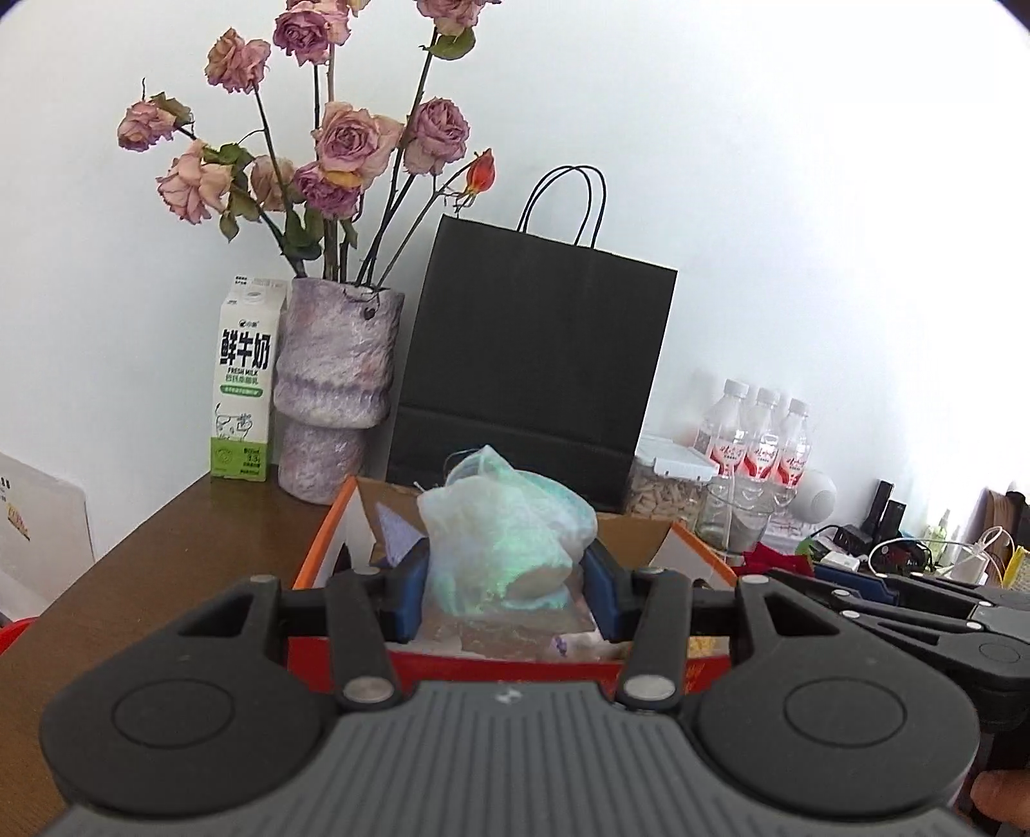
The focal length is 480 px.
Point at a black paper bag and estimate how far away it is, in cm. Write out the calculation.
Location: (534, 349)
Opposite edges: (410, 346), (647, 398)
Size in pixels = sqrt((647 - 410)^2 + (398 - 346)^2) = 243 px
Real size: about 24.7 cm
Distance = focal length * real size / size in pixels = 480 * 24.7 / 243 = 48.8 cm
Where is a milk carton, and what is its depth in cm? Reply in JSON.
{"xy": [252, 309], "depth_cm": 45.7}
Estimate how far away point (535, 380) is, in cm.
48.6
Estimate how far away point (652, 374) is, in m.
0.479
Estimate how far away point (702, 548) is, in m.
0.416
